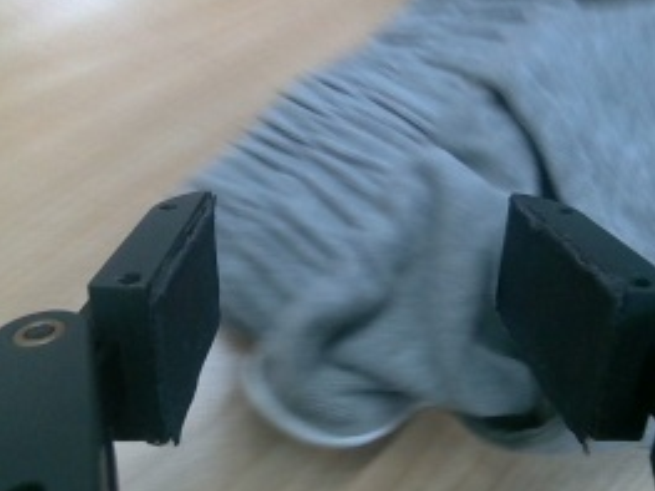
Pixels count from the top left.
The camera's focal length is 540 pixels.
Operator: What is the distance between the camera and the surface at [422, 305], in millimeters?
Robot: 135 millimeters
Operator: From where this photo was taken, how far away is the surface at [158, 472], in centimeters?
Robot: 13.1 centimeters
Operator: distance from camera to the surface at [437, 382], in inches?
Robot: 4.9 inches
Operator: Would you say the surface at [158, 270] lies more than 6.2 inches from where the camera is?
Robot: No
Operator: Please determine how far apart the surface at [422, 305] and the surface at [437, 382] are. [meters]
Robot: 0.020 meters
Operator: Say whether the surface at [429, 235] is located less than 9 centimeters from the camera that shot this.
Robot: No
